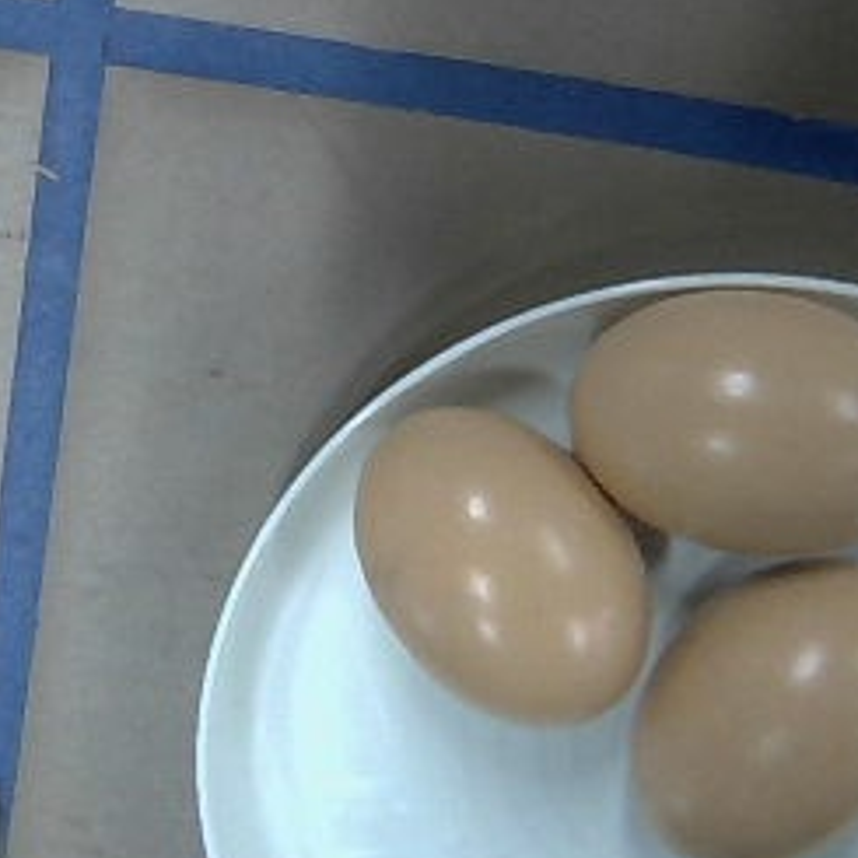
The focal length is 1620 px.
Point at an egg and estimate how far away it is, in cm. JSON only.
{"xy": [499, 558], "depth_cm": 25.3}
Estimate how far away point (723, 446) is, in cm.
24.9
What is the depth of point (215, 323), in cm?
29.2
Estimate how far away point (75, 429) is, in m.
0.299
